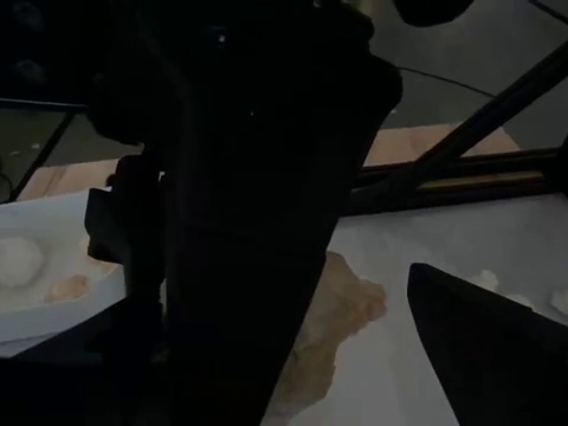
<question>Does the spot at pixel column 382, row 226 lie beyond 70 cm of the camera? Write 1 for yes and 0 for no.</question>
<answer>0</answer>
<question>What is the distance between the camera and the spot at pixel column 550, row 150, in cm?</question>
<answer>About 47.5 cm.</answer>
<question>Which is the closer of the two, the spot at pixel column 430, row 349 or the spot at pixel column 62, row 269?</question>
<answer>The spot at pixel column 430, row 349.</answer>
